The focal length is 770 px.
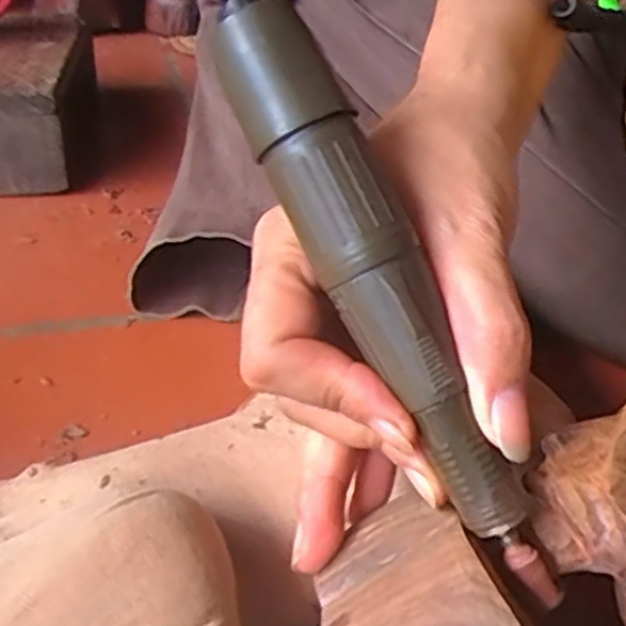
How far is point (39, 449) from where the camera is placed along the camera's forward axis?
35.0 centimetres

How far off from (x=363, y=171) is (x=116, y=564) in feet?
0.406

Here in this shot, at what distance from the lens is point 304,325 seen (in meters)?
0.197

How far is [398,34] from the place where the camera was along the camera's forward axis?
1.394 feet

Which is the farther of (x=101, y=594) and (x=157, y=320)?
(x=157, y=320)

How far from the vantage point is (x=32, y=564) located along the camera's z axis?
8.44 inches

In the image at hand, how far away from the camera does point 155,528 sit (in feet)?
0.721

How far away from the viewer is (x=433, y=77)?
0.787ft

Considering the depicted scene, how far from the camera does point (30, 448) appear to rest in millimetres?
350

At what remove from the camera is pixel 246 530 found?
255 mm

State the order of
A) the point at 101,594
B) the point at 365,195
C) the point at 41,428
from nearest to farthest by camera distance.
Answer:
the point at 365,195
the point at 101,594
the point at 41,428

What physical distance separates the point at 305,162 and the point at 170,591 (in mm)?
120

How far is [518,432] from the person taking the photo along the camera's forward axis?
7.44 inches

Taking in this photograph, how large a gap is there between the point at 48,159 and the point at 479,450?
1.442 ft

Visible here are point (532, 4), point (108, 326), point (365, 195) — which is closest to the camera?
point (365, 195)

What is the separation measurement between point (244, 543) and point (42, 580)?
6.6 cm

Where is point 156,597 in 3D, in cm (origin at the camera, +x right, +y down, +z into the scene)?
(-4.2, 7.5, 21.2)

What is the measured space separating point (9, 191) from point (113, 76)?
329 mm

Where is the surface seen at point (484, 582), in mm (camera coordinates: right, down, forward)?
(39, 61, 180)

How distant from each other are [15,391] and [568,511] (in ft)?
0.903

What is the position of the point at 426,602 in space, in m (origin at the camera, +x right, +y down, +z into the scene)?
(0.026, 0.065, 0.181)

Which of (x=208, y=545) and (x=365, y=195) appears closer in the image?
(x=365, y=195)

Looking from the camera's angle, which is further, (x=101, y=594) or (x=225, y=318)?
(x=225, y=318)
